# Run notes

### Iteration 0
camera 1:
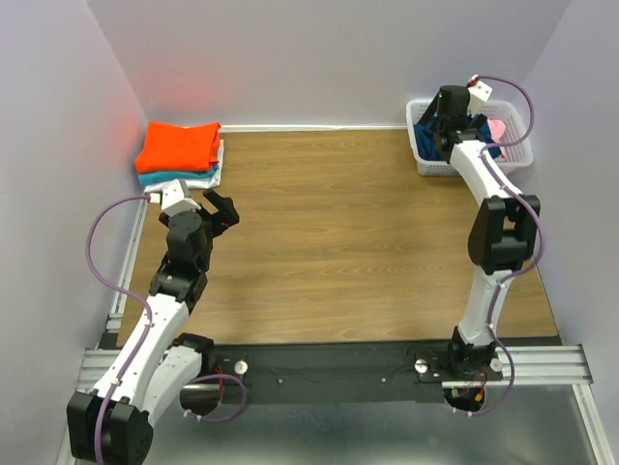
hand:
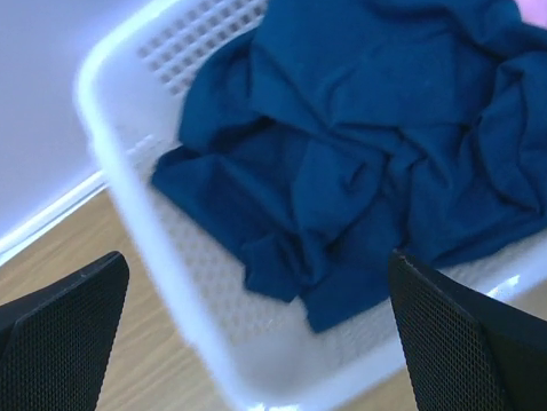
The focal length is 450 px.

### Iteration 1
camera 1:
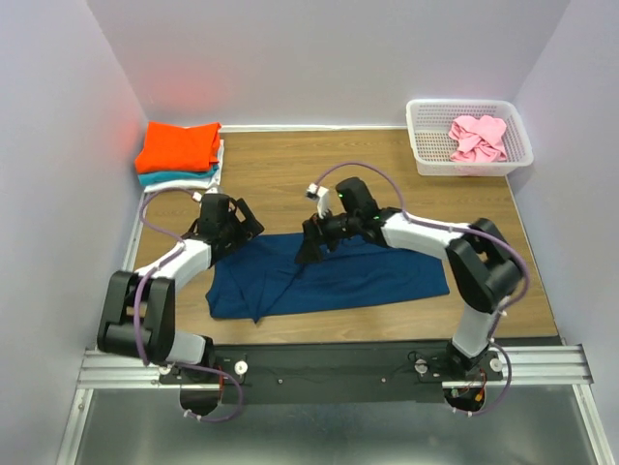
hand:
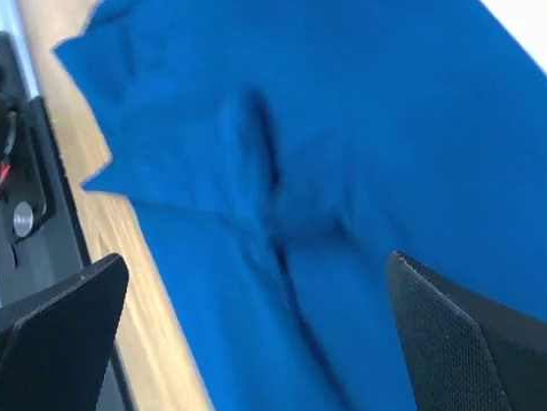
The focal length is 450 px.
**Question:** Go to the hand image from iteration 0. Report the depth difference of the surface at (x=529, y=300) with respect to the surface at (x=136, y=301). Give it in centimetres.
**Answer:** -6.4 cm

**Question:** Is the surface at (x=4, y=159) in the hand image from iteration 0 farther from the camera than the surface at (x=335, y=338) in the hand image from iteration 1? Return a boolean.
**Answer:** True

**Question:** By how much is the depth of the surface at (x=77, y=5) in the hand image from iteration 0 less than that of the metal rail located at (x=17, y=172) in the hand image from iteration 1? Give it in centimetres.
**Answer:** 13.6 cm

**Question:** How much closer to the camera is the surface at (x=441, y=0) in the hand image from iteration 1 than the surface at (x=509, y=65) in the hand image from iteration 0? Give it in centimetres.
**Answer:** 3.7 cm

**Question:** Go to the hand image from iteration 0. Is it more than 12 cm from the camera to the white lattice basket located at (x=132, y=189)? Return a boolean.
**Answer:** True

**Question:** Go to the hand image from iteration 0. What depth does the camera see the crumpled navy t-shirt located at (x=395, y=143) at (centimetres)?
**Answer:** 26.1 cm

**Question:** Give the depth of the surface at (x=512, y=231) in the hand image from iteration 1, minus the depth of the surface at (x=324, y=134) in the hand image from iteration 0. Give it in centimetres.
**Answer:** -9.3 cm

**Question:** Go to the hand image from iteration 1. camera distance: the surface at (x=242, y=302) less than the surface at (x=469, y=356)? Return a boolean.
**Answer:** False

